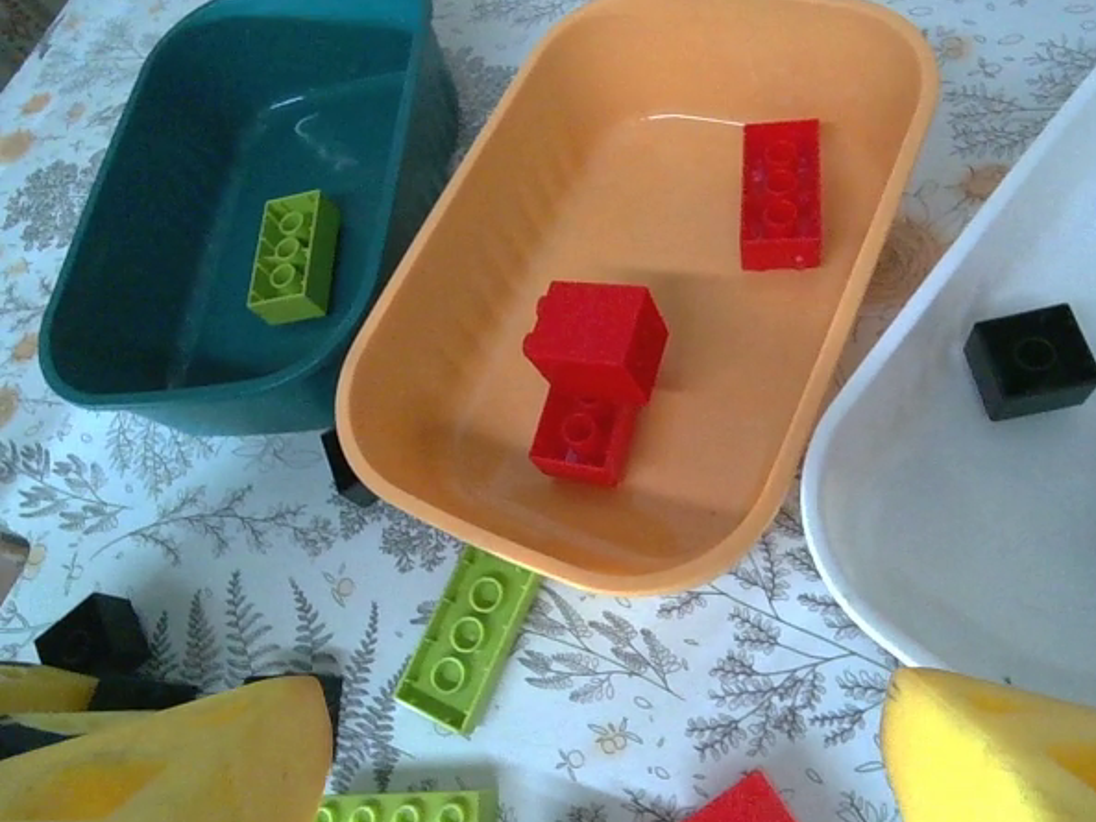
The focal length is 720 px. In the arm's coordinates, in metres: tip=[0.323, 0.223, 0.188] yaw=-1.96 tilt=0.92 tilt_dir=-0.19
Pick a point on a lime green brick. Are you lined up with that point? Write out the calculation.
Lime green brick: at (453, 671)
Where the gripper would land if it went straight down: (728, 754)
Offset right in the picture ≈ -0.098 m
Offset up in the picture ≈ 0.031 m
Picture right, in the arm's axes = (cos(yaw), sin(yaw)) = (cos(-1.96), sin(-1.96)) = (-0.379, -0.925)
Picture up, in the arm's axes = (-sin(yaw), cos(yaw)) = (0.925, -0.379)
Move = offset right × picture right + offset up × picture up = -0.098 × (-0.379, -0.925) + 0.031 × (0.925, -0.379) = (0.066, 0.079) m
Target = tip + move = (0.323, 0.223) + (0.066, 0.079) = (0.389, 0.302) m
Distance to move = √(0.066² + 0.079²) = 0.103 m
Lined up (within 0.02 m)? 0.103 ≥ 0.02, so no
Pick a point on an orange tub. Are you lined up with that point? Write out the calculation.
Orange tub: at (601, 172)
Where the gripper would land if it went straight down: (728, 754)
Offset right in the picture ≈ -0.034 m
Offset up in the picture ≈ 0.257 m
Picture right, in the arm's axes = (cos(yaw), sin(yaw)) = (cos(-1.96), sin(-1.96)) = (-0.379, -0.925)
Picture up, in the arm's axes = (-sin(yaw), cos(yaw)) = (0.925, -0.379)
Move = offset right × picture right + offset up × picture up = -0.034 × (-0.379, -0.925) + 0.257 × (0.925, -0.379) = (0.251, -0.066) m
Target = tip + move = (0.323, 0.223) + (0.251, -0.066) = (0.574, 0.157) m
Distance to move = √(0.251² + (-0.066)²) = 0.260 m
Lined up (within 0.02 m)? 0.260 ≥ 0.02, so no
